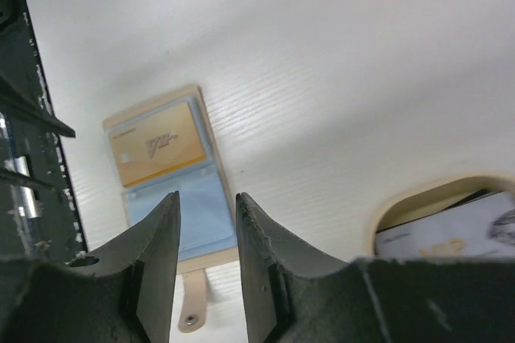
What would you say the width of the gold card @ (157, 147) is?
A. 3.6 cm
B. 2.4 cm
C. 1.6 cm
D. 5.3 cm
D

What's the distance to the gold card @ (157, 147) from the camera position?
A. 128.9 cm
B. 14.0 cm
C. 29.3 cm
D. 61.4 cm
C

